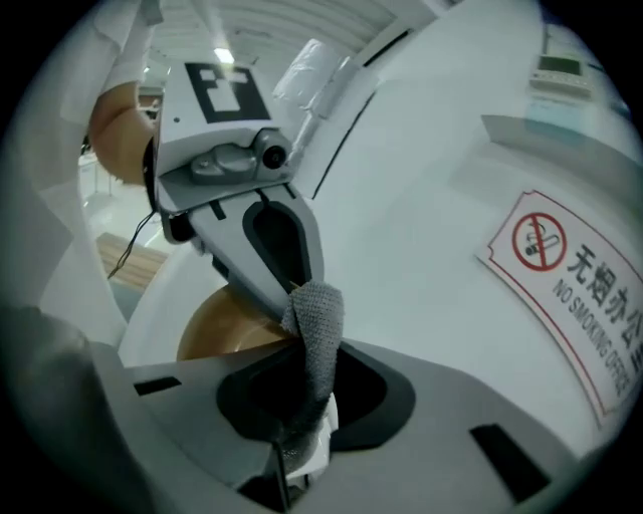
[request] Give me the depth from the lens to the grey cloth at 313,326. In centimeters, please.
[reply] About 9 centimetres
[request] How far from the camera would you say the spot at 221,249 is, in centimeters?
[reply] About 8 centimetres
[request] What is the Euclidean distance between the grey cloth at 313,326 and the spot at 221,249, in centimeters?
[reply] About 7 centimetres
